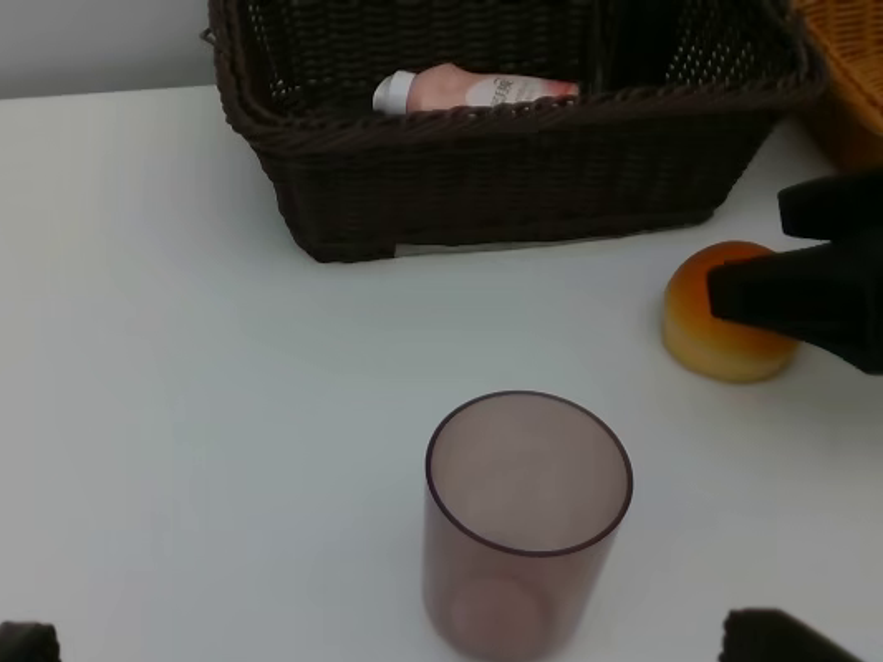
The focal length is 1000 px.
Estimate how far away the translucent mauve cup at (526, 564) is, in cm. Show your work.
Real size ~ 10.1 cm
Edge pixels: (525, 661), (530, 393)
Size in pixels = sqrt((530 - 525)**2 + (661 - 393)**2) = 268 px
Distance = focal length * real size / size in pixels = 1000 * 10.1 / 268 = 37.7 cm
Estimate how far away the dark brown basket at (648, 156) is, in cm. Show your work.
Real size ~ 25.3 cm
Edge pixels: (236, 130), (769, 130)
Size in pixels = 769 - 236 = 533 px
Distance = focal length * real size / size in pixels = 1000 * 25.3 / 533 = 47.5 cm
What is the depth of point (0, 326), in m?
0.51
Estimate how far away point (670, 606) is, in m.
0.41
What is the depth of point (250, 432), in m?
0.47
